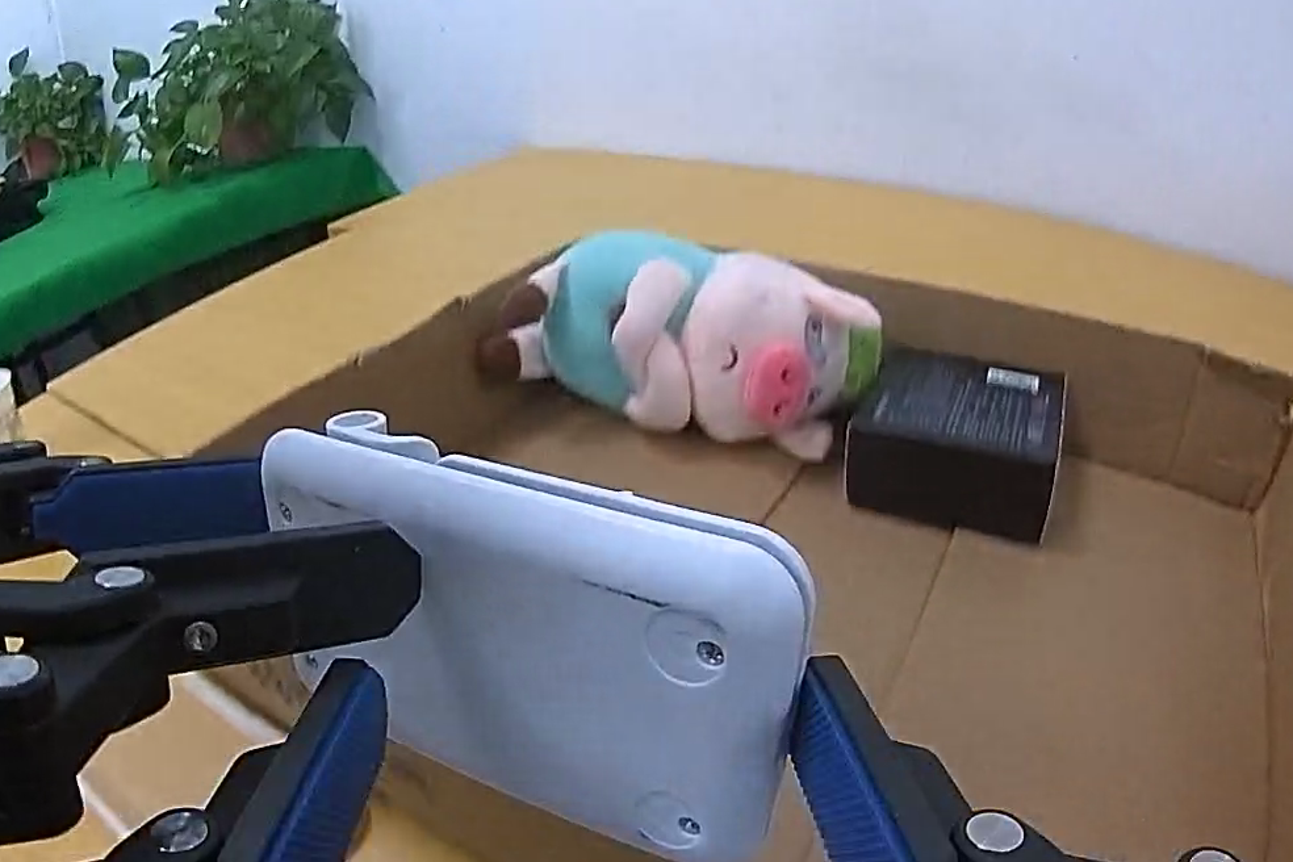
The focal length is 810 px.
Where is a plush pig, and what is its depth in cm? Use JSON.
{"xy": [665, 331], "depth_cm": 39.3}
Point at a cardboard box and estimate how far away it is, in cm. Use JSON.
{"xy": [1141, 681], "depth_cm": 25.7}
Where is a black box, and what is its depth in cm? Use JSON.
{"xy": [958, 443], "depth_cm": 32.6}
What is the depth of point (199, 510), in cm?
14.7
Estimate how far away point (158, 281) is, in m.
1.11
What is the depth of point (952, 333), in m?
0.40
